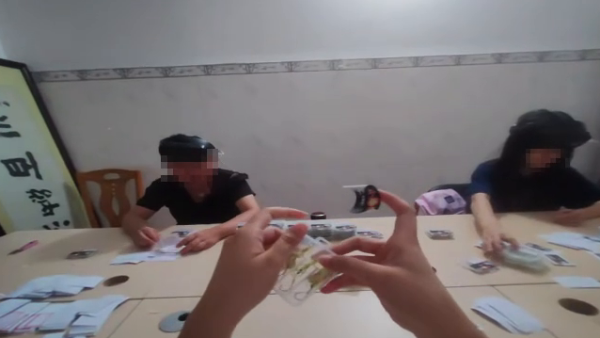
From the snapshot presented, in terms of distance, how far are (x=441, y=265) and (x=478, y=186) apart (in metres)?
0.68

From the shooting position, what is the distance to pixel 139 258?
784 millimetres

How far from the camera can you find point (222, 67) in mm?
2007

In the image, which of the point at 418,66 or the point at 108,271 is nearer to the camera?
the point at 108,271

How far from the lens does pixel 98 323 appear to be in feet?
1.59

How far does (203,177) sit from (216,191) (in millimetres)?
116

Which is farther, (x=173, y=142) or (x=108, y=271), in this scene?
(x=173, y=142)

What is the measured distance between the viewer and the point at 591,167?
1104 millimetres

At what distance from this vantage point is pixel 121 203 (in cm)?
214.1

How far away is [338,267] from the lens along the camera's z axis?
0.23 meters

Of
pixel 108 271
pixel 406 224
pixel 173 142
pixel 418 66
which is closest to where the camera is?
pixel 406 224

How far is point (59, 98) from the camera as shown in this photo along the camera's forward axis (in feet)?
6.94

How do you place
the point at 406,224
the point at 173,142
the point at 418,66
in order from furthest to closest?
the point at 418,66, the point at 173,142, the point at 406,224

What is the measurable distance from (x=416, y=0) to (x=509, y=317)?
6.747ft

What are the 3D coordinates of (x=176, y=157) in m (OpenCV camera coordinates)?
(-0.426, -0.043, 1.058)

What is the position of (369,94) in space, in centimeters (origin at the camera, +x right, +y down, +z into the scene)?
(46.1, -62.8, 211.0)

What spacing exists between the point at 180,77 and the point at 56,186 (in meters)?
1.38

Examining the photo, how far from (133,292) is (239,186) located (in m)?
0.71

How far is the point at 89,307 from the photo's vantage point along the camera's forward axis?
0.54m

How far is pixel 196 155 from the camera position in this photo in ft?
3.51

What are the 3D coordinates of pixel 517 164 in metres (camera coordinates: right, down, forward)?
(0.824, -0.016, 1.142)

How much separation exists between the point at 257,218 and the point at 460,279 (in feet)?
1.83
